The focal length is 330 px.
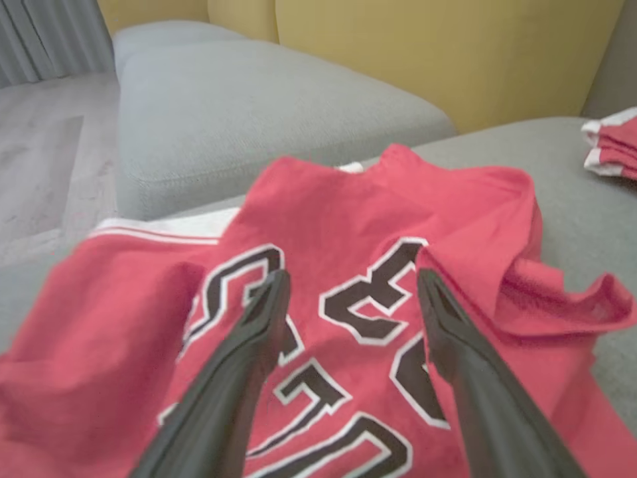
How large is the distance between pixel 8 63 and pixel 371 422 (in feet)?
12.12

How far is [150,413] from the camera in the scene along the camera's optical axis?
4.78 inches

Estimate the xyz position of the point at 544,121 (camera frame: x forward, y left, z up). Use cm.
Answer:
(45.8, -34.0, 17.8)

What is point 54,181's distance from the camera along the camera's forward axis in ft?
3.98

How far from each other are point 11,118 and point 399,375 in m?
2.58

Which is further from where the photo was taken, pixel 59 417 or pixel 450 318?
pixel 59 417

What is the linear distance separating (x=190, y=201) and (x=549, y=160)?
1.338 feet

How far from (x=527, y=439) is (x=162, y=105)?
0.67 m

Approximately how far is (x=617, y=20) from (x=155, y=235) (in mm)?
874

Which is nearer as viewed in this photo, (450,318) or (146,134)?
(450,318)

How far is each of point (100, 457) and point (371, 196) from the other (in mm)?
164

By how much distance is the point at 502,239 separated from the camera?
0.14 m

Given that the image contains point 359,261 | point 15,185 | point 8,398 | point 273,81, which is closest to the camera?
point 8,398

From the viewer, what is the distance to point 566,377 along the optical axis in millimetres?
102

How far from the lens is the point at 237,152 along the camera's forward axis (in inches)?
17.77

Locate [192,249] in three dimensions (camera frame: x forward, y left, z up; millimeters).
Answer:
(168, 63, -6)

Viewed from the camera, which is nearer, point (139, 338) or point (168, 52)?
point (139, 338)

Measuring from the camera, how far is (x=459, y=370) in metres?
0.07

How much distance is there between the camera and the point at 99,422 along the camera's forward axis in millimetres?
110

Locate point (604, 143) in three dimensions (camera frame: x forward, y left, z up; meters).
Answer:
(0.253, -0.246, 0.083)

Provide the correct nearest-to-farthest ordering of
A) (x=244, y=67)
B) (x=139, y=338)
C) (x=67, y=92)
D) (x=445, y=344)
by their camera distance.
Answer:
(x=445, y=344), (x=139, y=338), (x=244, y=67), (x=67, y=92)

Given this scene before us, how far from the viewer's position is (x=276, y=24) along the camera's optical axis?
4.453ft

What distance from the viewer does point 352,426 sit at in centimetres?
11.0
